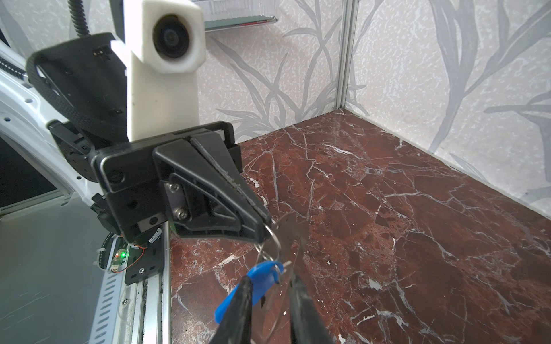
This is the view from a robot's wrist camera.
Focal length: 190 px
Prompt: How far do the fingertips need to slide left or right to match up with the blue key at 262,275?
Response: 0.2 cm to the left

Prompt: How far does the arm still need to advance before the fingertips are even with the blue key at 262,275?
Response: about 0.6 cm

